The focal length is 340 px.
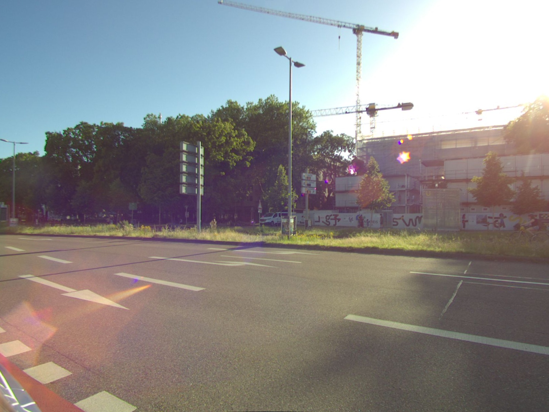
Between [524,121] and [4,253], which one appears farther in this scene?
[524,121]

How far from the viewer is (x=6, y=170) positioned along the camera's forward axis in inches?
3009

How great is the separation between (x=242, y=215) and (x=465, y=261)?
229 ft

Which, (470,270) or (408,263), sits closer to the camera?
(470,270)

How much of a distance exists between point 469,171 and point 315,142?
125 feet

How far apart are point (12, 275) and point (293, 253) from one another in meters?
7.97

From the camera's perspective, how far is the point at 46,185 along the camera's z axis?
62.4 m

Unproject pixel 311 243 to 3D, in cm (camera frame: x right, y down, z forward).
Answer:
(150, 152, 1415)

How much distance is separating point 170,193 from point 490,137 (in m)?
68.2

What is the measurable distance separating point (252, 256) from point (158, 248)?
17.5ft

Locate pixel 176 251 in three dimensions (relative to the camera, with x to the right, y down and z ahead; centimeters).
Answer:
(-379, 170, 1320)

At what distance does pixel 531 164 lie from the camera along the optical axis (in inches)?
1553

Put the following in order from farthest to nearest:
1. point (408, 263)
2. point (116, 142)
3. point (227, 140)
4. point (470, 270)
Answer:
1. point (116, 142)
2. point (227, 140)
3. point (408, 263)
4. point (470, 270)

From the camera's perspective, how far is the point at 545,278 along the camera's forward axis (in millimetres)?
7232

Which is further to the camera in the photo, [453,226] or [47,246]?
[453,226]

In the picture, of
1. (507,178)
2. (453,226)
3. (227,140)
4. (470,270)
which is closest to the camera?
(470,270)

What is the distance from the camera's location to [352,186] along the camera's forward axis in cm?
6136

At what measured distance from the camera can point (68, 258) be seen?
11.5 meters

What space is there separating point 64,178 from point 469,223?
6769cm

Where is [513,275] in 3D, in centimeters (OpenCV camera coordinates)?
(523, 148, 752)

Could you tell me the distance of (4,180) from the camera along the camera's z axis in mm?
74888

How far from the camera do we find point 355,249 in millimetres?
12008

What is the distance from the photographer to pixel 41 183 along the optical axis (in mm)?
67568
